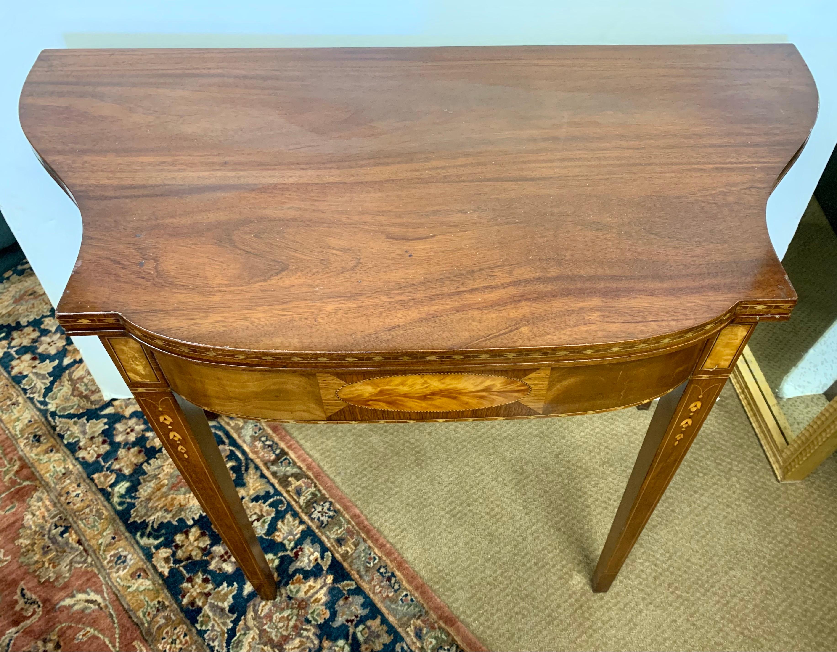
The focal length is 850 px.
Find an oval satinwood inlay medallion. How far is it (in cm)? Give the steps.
Position in the image: (434, 392)
Endpoints: (337, 393), (530, 390)
Apparent size = sqrt((530 - 337)^2 + (393 - 390)^2) = 193 px
Physical size ≈ 23.7 cm
Depth = focal length * physical size / apparent size = 850 * 23.7 / 193 = 104.4 cm
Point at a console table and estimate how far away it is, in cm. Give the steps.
Position in the image: (418, 238)
Endpoints: (84, 238), (770, 244)
Apparent size = sqrt((770 - 84)^2 + (244 - 238)^2) = 686 px
Physical size ≈ 86.9 cm
Depth = focal length * physical size / apparent size = 850 * 86.9 / 686 = 107.7 cm
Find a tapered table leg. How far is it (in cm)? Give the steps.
Position in the image: (668, 447)
Endpoints: (592, 587), (736, 324)
Apparent size = sqrt((736 - 592)^2 + (587 - 324)^2) = 300 px
Physical size ≈ 43.0 cm
Depth = focal length * physical size / apparent size = 850 * 43.0 / 300 = 121.8 cm
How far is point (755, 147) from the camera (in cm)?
114.2
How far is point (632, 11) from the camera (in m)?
1.388
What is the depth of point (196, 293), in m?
0.995
